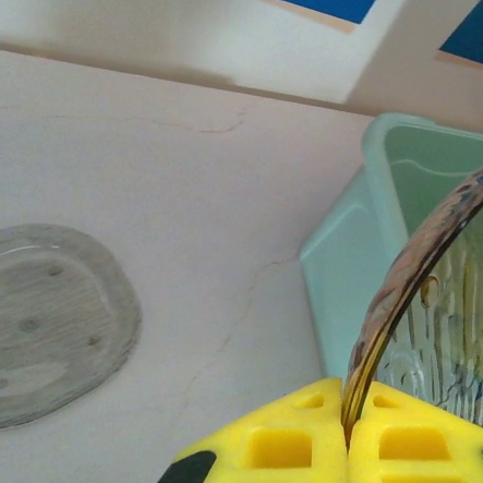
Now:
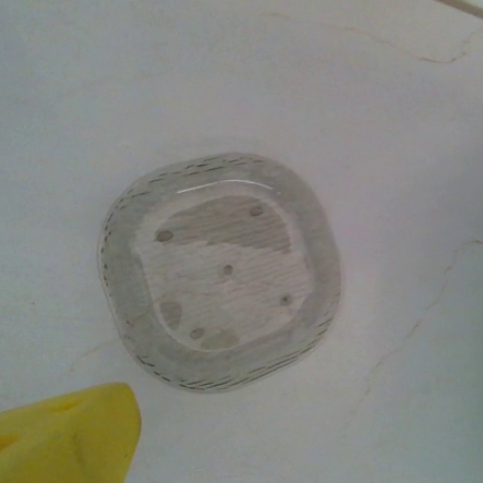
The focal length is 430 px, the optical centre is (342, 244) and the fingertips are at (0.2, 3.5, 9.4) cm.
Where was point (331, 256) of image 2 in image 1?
[129, 295]
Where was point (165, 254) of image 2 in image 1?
out of view
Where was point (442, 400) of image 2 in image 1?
[264, 398]
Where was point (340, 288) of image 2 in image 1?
[140, 318]
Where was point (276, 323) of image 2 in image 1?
[85, 360]
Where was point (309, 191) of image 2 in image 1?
[99, 246]
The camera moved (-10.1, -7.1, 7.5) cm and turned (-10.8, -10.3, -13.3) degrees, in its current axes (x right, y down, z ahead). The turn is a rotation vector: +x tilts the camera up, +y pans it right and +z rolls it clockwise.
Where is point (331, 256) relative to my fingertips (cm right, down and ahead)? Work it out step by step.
In image 1: (129, 295)
Lens distortion: small
Corrected for the turn = (129, 295) rotated by (10.8, 10.3, 13.3) degrees = (221, 175)
Disparity in x = 221 − 331 = -110 px
Pixels from centre = 221 − 342 = -121 px
Depth = (focal length × move right − pixels from centre × move ahead) ÷ disparity = (430 × (-10.1) − (-121) × 7.5) ÷ (-110) = (-4343 − (-907.5)) ÷ (-110) = -3435.5 ÷ (-110) = 31.2 cm
Right of the camera = (x − centre x) × depth ÷ focal length = (331 − 342) × 31.2 ÷ 430 = -0.8 cm
Down from the camera = (y − centre y) × depth ÷ focal length = (256 − 244) × 31.2 ÷ 430 = 0.9 cm
Offset = (right, down, depth) − fingertips = (-0.8, 0.9, 31.2) − (0.2, 3.5, 9.4) = (-1.0, -2.6, 21.8) cm
Would closing now pinch that exact spot? no
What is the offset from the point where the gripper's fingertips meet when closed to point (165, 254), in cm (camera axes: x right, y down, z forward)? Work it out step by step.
In image 1: out of view, so can't triangulate
Depth by eye ≈ 27.3 cm
Right of the camera ≈ -11.4 cm
Down from the camera ≈ 0.6 cm
Offset = (right, down, depth) − fingertips = (-11.4, 0.6, 27.3) − (0.2, 3.5, 9.4) = (-11.6, -2.9, 17.9) cm
Would closing now pinch that exact spot? no
